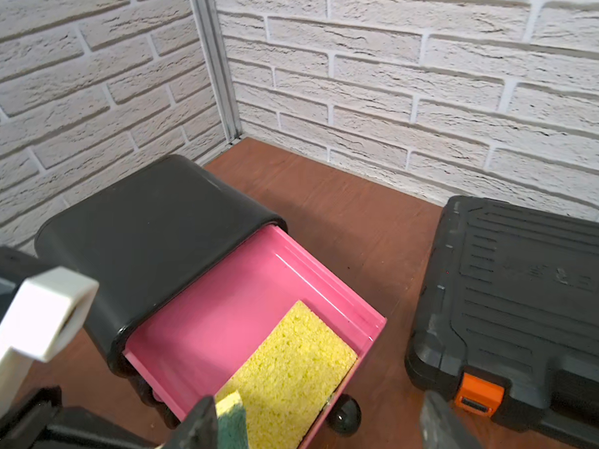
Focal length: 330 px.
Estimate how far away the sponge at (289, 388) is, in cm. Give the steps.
Actual size ≈ 7.3 cm
Opposite edges: (252, 356), (318, 413)
Size in pixels = sqrt((318 - 252)^2 + (413 - 356)^2) = 87 px
Depth = focal length * actual size / size in pixels = 330 * 7.3 / 87 = 27.7 cm
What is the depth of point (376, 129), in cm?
64.8
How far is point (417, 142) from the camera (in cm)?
60.4
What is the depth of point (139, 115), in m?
0.697
